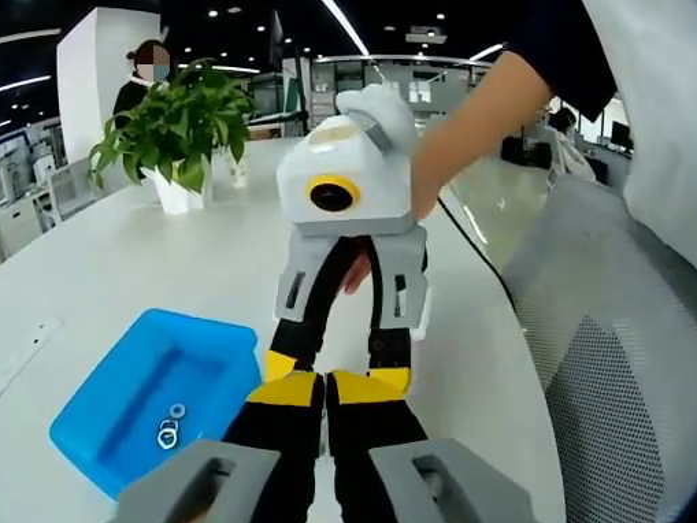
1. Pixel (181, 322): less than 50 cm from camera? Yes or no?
yes
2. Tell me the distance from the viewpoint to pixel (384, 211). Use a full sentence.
Pixel (384, 211) has a depth from the camera of 16 cm.
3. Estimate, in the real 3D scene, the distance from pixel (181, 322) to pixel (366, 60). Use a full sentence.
The segment joining pixel (181, 322) and pixel (366, 60) has a length of 589 cm.
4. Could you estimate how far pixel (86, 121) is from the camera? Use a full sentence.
From where the picture was taken, pixel (86, 121) is about 179 cm away.
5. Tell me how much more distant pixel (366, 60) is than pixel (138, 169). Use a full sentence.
Relative to the camera, pixel (366, 60) is deeper than pixel (138, 169) by 411 cm.
